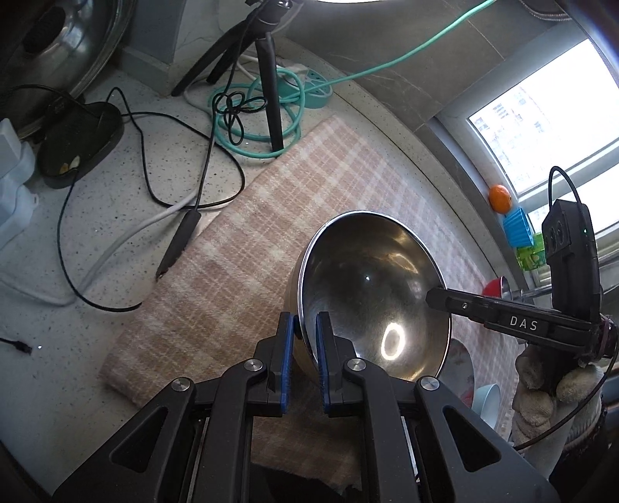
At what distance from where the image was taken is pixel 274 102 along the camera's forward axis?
0.225 meters

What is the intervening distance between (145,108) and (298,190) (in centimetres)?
25.0

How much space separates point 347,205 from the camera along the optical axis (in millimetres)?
278

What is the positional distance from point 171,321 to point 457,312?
0.229m

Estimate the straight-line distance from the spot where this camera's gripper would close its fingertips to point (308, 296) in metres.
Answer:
0.041

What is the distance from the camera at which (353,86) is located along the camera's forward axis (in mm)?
390

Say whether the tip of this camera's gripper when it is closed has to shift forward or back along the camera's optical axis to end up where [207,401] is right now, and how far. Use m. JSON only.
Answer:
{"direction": "back", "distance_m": 0.067}

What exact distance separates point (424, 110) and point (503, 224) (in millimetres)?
379

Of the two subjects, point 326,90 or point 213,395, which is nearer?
point 213,395

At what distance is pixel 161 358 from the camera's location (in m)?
0.150

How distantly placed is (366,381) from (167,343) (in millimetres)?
157

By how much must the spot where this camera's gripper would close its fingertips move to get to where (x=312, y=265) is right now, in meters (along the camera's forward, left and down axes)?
(0.043, -0.006, -0.029)

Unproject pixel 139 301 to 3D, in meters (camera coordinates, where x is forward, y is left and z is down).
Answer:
(0.176, 0.151, 0.040)

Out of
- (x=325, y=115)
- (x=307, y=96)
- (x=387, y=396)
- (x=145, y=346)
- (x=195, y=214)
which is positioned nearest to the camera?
(x=387, y=396)

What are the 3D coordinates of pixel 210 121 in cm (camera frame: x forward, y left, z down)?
(26.3, 12.6, -18.2)

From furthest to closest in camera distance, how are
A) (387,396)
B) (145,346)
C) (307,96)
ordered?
(307,96)
(145,346)
(387,396)

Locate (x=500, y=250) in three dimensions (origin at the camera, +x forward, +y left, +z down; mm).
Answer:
(499, -544, -20)

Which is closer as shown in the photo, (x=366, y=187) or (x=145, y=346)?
(x=145, y=346)

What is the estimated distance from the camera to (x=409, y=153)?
0.451 m

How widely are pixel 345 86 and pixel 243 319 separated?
18.77 inches

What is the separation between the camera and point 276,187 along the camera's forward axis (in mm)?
237

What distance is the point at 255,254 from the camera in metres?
0.212

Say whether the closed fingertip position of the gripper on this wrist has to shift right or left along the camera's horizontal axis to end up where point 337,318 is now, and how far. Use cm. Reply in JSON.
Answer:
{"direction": "right", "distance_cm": 2.5}

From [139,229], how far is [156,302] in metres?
0.065

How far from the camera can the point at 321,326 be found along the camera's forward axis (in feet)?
0.354

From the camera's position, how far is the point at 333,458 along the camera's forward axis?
7.14 inches

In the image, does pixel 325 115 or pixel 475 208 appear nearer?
pixel 325 115
